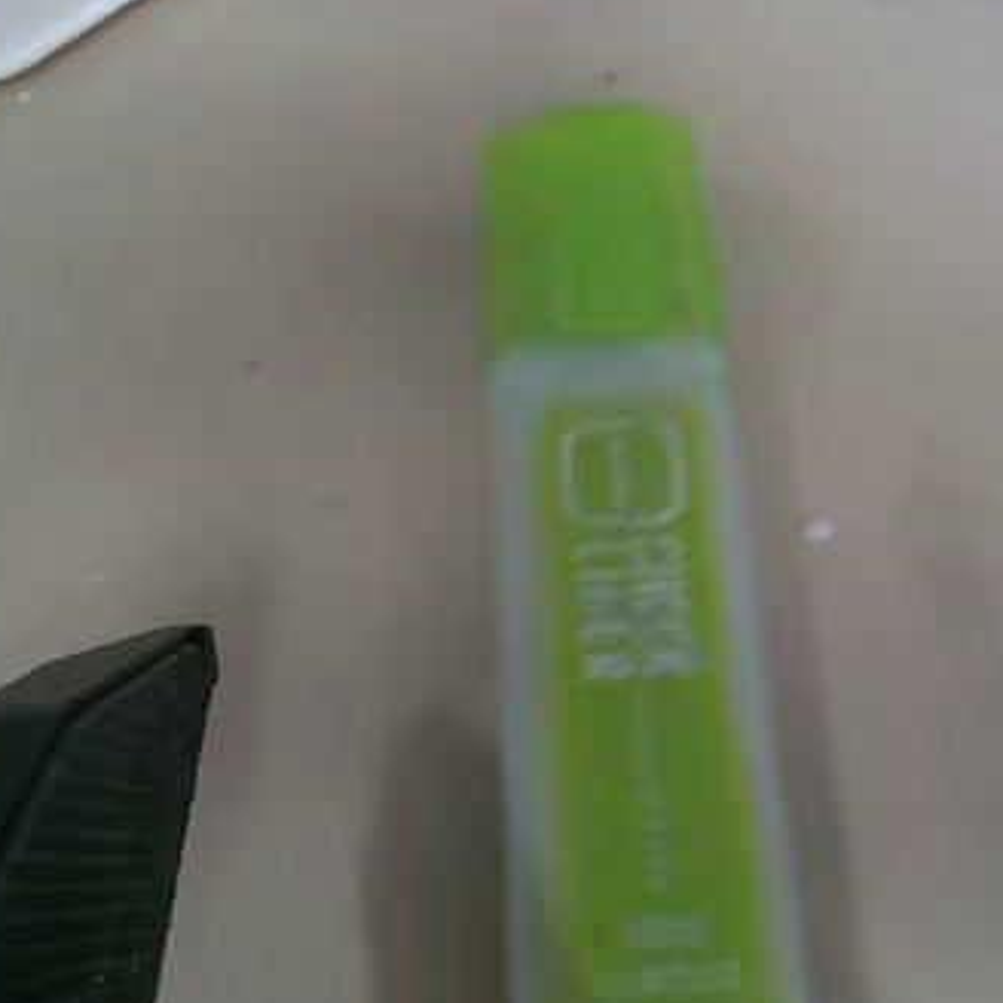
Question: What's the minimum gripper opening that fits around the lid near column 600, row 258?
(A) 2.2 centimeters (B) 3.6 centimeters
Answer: A

